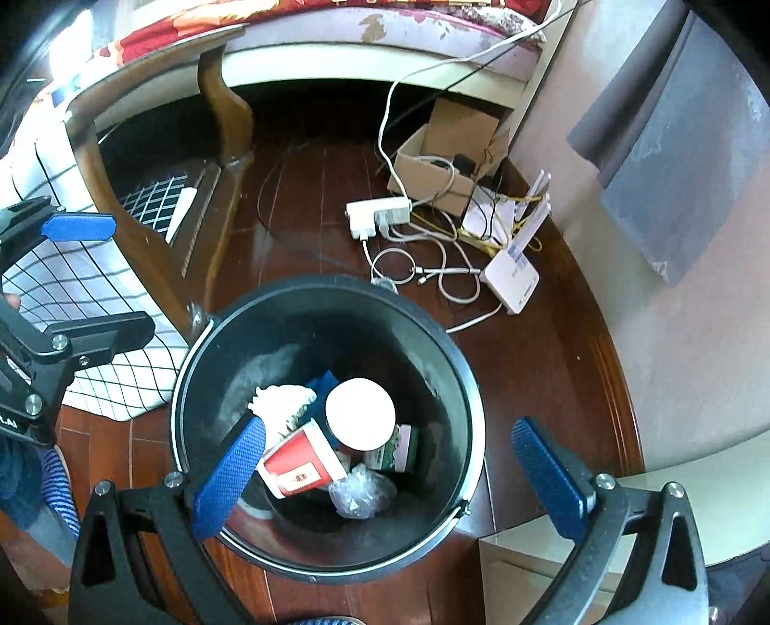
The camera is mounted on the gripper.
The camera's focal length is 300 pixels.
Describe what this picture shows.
A gripper with blue pads is held over a black bin containing a few pieces of trash, on a dark wooden floor with a wooden chair, a bed, a cardboard box and tangled white cables nearby.
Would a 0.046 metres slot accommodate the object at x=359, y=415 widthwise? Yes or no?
No.
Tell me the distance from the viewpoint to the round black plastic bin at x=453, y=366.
0.231 metres.
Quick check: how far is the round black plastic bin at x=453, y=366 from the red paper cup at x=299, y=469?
0.184 metres.
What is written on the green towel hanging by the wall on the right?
The cloth hanging on the right is grey-blue, not green, and no writing can be seen on it.
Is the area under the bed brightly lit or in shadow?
The area under the bed is in deep shadow.
